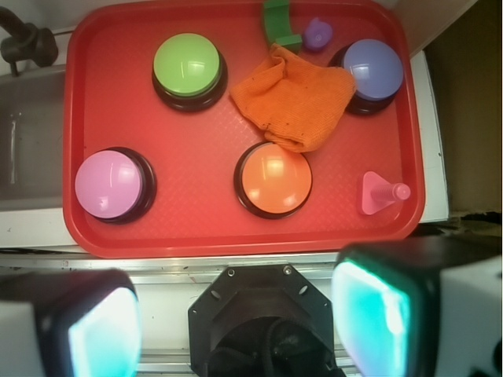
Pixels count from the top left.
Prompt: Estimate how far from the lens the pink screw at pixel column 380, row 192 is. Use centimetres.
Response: 26.7 centimetres

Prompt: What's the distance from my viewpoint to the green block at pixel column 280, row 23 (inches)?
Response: 11.3 inches

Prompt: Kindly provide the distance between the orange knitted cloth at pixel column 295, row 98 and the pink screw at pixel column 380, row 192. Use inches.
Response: 5.3 inches

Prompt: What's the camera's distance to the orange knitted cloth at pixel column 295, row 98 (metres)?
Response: 0.274 metres

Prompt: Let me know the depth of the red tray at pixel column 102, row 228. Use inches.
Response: 11.3 inches

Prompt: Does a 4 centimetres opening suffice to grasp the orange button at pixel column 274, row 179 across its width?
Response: Nope

